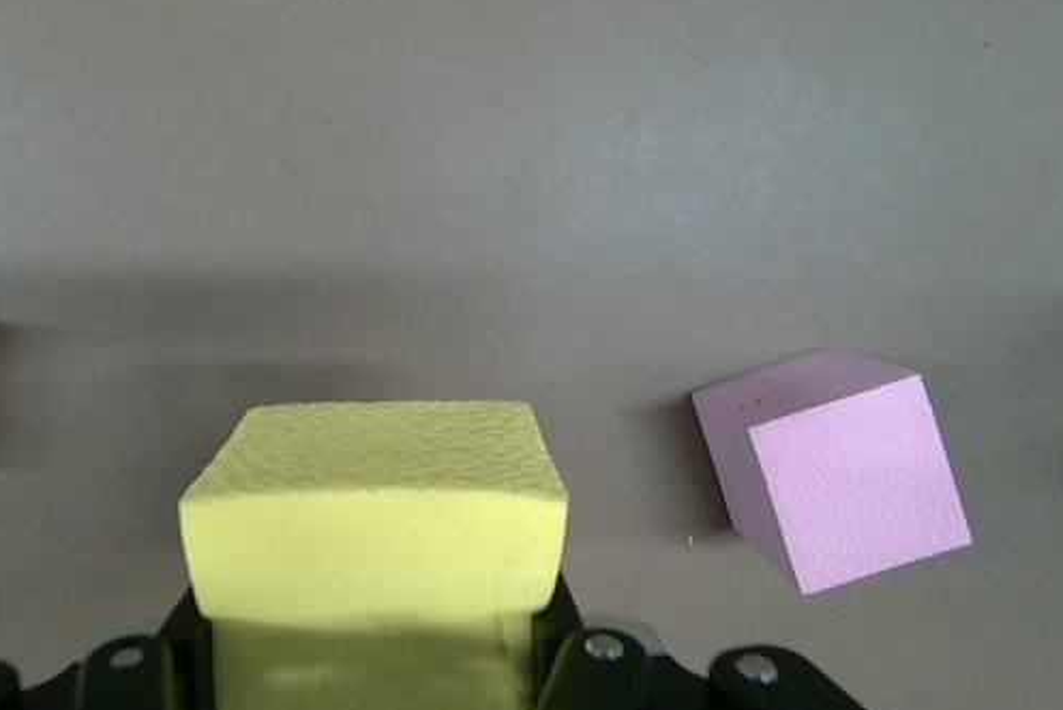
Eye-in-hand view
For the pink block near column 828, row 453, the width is 78 millimetres.
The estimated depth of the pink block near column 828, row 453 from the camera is 273 millimetres.
